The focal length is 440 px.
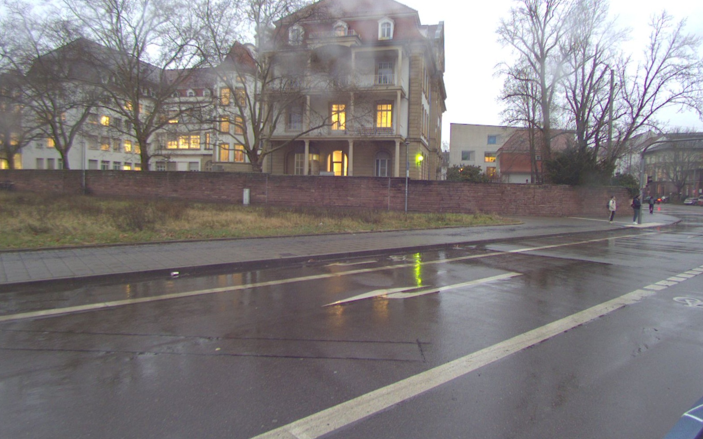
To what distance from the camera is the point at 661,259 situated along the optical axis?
11.6 metres

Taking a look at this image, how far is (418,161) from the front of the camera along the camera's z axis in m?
42.6

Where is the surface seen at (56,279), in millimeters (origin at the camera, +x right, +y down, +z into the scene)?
(-4762, 924, 7075)

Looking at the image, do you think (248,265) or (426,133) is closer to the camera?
(248,265)

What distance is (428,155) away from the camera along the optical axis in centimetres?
5190

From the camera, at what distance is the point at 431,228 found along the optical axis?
17.2 meters

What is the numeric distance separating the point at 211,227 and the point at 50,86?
2897 cm

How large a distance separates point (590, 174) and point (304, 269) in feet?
97.8

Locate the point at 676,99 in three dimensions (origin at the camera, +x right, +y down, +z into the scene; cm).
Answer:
(2363, -840, 3201)

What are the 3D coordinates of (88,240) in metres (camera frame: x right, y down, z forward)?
(-6.08, 0.47, 10.14)

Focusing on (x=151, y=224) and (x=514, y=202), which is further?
(x=514, y=202)

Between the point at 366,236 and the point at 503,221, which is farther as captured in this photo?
the point at 503,221

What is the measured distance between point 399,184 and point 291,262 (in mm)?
21404

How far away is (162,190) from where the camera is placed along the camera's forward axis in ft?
117

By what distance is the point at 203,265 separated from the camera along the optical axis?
8.67 m

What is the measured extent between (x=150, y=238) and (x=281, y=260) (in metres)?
3.61

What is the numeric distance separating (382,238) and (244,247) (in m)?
4.73

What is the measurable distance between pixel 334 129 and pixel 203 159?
37255 mm

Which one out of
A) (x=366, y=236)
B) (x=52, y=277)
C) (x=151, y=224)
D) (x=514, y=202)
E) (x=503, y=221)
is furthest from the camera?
(x=514, y=202)

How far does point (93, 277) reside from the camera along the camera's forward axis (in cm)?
741

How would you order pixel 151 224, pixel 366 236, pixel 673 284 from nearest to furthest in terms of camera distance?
pixel 673 284
pixel 151 224
pixel 366 236

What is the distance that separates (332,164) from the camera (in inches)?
1767

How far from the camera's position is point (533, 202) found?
3162cm
